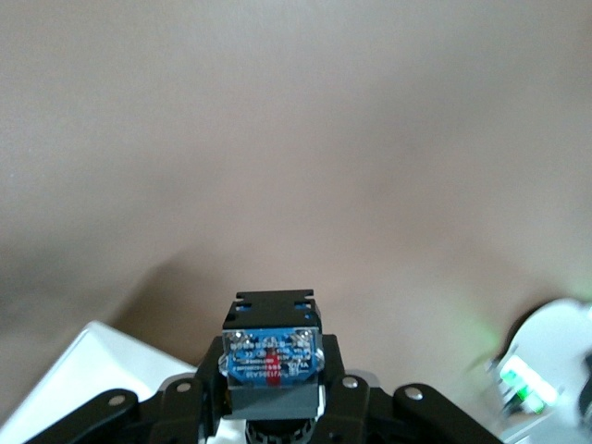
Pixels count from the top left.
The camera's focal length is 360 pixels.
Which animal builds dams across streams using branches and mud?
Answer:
The beaver
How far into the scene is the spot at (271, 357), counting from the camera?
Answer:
120 mm.
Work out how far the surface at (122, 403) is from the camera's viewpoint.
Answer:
105 mm.
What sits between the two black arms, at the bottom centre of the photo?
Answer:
A blue circuit board in a clear case
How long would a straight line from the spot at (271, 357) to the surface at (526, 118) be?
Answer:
461 mm.
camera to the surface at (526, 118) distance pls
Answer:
434 mm.
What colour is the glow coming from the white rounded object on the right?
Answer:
Green
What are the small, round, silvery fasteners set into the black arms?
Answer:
Screws
